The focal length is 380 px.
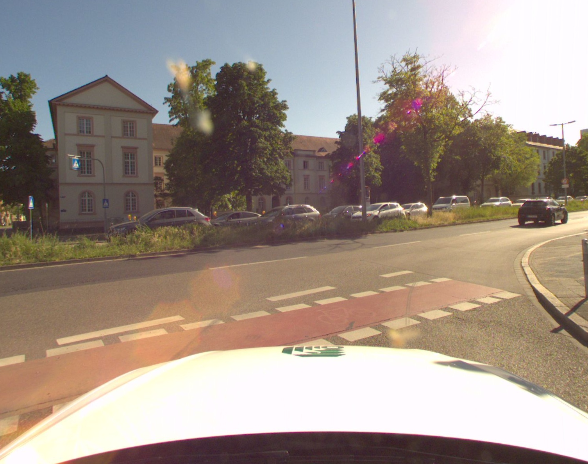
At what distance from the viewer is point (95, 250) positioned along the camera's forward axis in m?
12.0

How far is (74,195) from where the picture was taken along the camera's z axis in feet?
125

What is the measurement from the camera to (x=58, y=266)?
10.8m

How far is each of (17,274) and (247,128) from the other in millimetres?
27393

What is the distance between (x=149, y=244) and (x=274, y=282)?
6831mm

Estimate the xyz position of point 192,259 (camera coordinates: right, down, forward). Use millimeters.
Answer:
(-3016, 785, 11487)

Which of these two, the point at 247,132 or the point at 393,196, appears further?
the point at 393,196

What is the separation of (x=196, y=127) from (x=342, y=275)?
4011 centimetres

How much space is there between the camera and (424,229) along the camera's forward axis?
2118cm

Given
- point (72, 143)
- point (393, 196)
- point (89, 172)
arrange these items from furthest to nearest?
point (393, 196) > point (89, 172) > point (72, 143)

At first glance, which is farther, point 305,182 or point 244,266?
point 305,182

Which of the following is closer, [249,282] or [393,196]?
[249,282]

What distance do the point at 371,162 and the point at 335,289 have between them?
3723cm

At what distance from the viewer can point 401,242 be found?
14.7 m

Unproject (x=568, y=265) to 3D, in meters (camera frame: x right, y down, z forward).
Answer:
(6.41, 0.76, 8.69)

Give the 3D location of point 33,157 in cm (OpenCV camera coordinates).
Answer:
(-2408, -692, 3563)

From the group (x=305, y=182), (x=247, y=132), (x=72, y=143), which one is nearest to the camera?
(x=247, y=132)

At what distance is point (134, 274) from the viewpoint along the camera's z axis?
916 centimetres

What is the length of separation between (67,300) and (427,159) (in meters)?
21.0

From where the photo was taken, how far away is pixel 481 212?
26205mm

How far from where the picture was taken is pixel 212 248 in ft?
44.9

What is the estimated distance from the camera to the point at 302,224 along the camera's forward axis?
56.7 ft

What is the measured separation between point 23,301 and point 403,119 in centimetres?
2115
